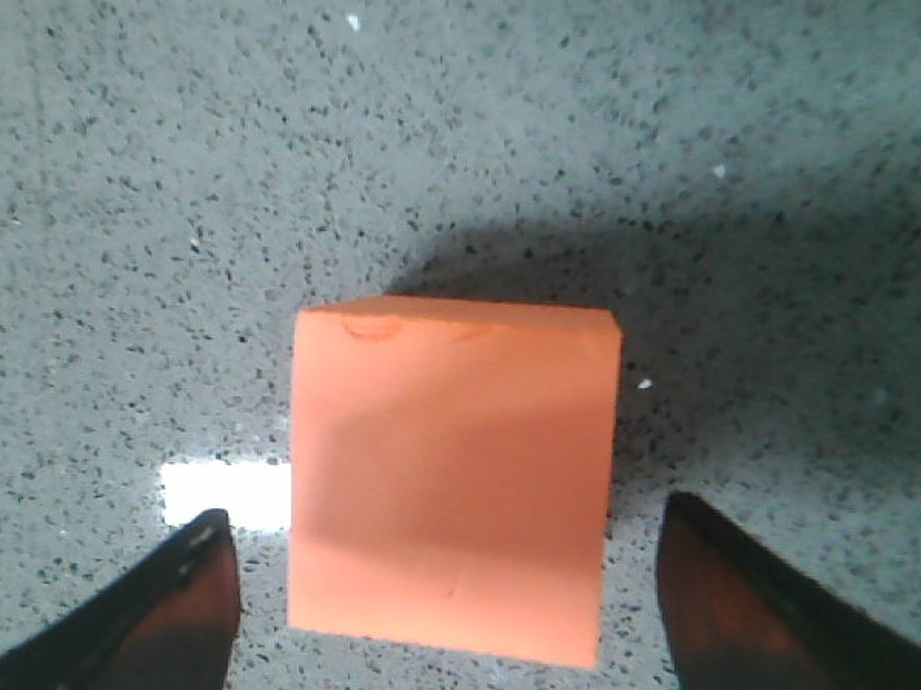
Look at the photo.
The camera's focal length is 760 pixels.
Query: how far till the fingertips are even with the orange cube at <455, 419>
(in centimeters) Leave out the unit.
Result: 2.8
